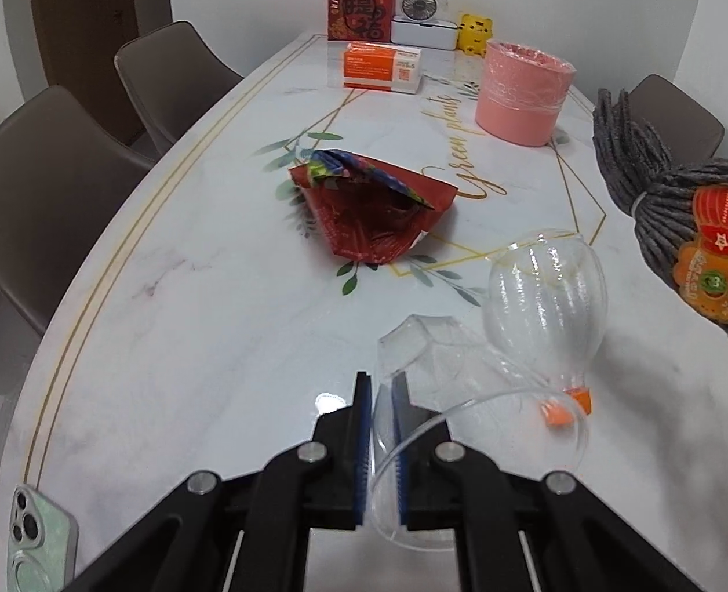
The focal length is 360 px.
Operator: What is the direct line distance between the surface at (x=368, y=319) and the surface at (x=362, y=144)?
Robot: 25.9cm
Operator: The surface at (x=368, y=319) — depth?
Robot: 26.0cm
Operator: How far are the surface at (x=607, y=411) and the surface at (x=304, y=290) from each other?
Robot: 25.5cm
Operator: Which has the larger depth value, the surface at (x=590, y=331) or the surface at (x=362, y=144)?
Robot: the surface at (x=362, y=144)
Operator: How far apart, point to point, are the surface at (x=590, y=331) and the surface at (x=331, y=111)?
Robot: 47.6cm
